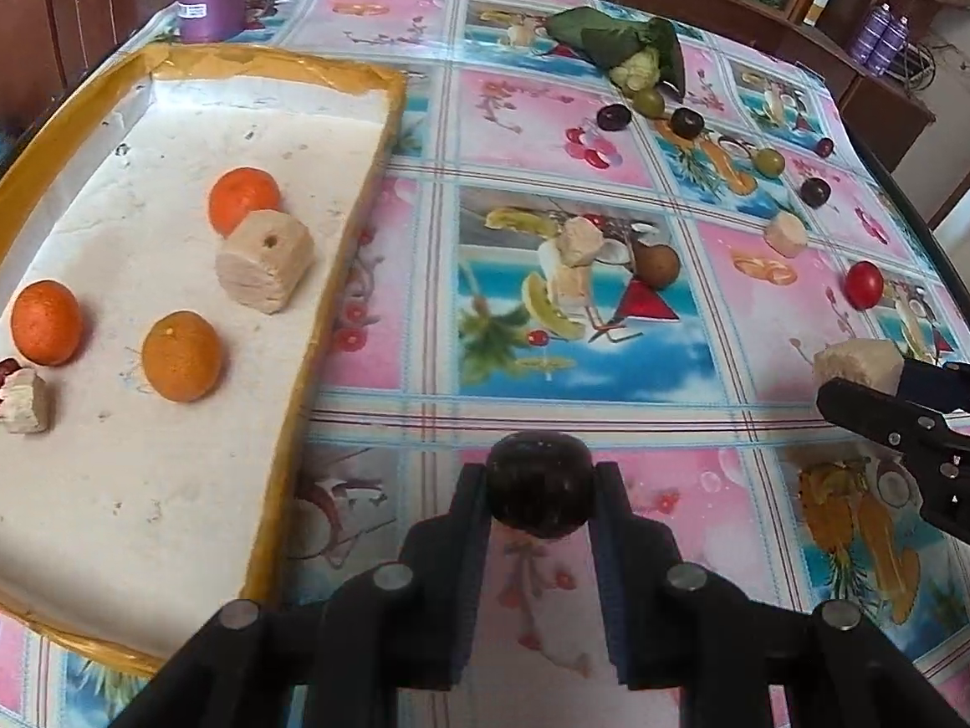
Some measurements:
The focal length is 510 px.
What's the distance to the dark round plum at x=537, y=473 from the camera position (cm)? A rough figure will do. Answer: 11 cm
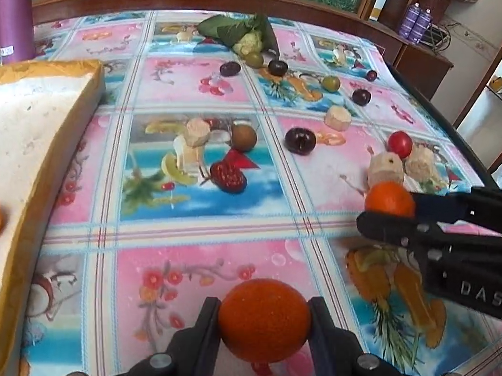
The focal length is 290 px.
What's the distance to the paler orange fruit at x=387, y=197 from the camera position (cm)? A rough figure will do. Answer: 17 cm
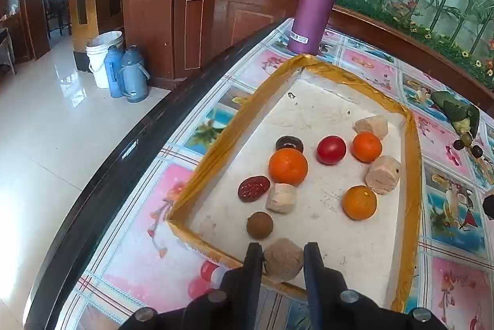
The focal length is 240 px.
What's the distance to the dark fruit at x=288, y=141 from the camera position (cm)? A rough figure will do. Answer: 24 cm
